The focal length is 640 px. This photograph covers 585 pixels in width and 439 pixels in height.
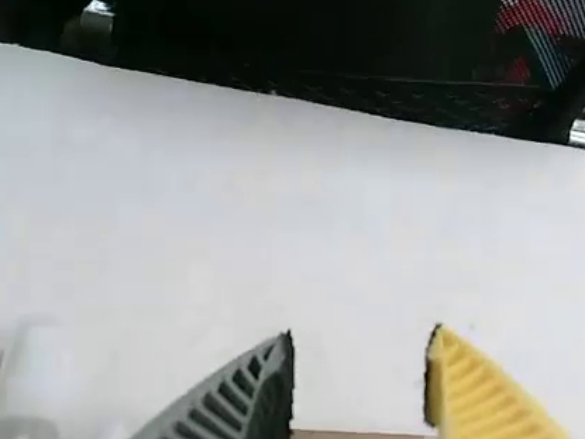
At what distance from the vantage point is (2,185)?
0.241m

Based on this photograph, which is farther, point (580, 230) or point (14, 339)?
point (580, 230)

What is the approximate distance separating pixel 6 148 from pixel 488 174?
0.212 metres

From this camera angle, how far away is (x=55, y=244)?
23.2 cm

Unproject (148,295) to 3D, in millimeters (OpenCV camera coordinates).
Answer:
(-50, 27, 229)

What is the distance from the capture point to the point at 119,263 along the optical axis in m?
0.234

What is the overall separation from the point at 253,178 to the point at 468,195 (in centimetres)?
10.2

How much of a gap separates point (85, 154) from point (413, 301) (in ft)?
0.468

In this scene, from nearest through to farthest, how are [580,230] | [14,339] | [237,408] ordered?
1. [237,408]
2. [14,339]
3. [580,230]

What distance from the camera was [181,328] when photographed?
0.733 ft

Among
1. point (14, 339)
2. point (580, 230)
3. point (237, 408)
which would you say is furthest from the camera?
point (580, 230)

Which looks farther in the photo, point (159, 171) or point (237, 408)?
point (159, 171)

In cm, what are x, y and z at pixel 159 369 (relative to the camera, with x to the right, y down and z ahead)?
(-4.3, 4.9, 21.3)

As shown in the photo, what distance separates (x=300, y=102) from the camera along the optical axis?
0.309m

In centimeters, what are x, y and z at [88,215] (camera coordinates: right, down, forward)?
(-7.5, -0.2, 24.2)

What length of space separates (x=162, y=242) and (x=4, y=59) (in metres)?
0.111

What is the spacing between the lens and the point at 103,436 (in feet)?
0.646

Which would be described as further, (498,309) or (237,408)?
(498,309)

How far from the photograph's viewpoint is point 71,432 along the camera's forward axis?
196mm

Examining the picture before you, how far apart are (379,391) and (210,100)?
151mm

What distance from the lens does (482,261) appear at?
0.272 meters

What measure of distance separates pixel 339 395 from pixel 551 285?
0.369ft

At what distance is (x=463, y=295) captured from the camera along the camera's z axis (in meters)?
0.259
